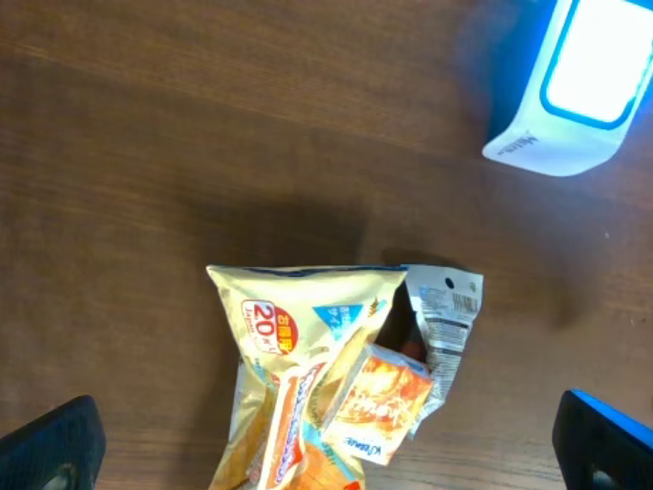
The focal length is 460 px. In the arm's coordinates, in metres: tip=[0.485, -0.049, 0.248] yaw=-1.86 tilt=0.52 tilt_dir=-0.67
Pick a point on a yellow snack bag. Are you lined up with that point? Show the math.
Yellow snack bag: pixel (307, 313)
Spot straight below the gripper: (266, 320)
Offset right in the image ≈ 0.025 m
Offset up in the image ≈ 0.003 m
Image right, in the arm's axes = (cos(yaw), sin(yaw)) = (cos(-1.86), sin(-1.86)) = (-0.285, -0.958)
Image up, in the arm's axes = (-sin(yaw), cos(yaw)) = (0.958, -0.285)
Move = offset right × image right + offset up × image up = 0.025 × (-0.285, -0.958) + 0.003 × (0.958, -0.285) = (-0.004, -0.025) m
New position = tip + move = (0.485, -0.049) + (-0.004, -0.025) = (0.481, -0.074) m
Length of the move = √((-0.004)² + (-0.025)²) = 0.025 m
Lined up (within 0.02 m)? 0.025 ≥ 0.02, so no
